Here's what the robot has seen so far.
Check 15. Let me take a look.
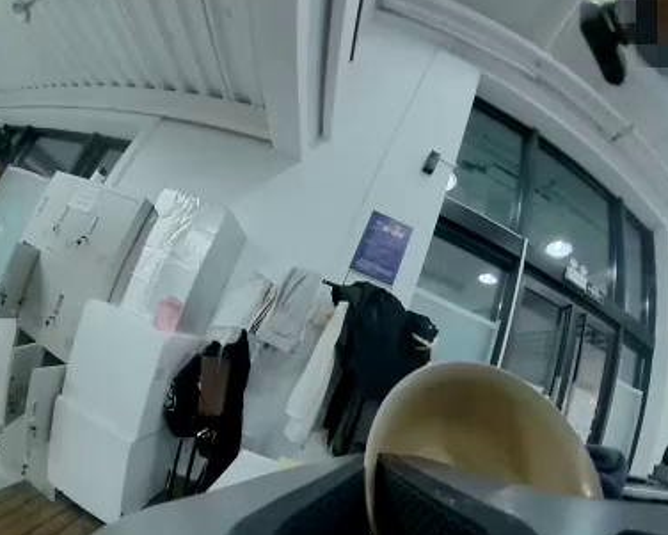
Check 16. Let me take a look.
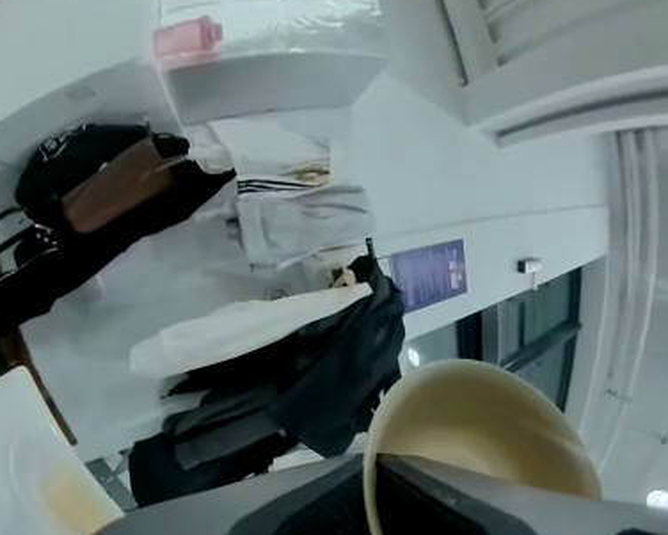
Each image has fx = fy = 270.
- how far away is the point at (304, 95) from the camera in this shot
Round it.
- 0.9 m
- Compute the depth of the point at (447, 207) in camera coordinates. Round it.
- 1.3 m
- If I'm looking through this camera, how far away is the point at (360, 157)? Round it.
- 1.1 m
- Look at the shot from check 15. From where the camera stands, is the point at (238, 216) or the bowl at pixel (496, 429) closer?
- the bowl at pixel (496, 429)
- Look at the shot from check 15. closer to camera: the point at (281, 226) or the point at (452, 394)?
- the point at (452, 394)
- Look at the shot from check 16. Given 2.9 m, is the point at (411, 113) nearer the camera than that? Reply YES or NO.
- YES
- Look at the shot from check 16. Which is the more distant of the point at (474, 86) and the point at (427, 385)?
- the point at (474, 86)
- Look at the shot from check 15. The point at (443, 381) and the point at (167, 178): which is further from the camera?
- the point at (167, 178)
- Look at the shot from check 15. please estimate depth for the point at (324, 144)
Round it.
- 2.0 m
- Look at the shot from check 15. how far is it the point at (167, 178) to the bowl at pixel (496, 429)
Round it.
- 2.2 m
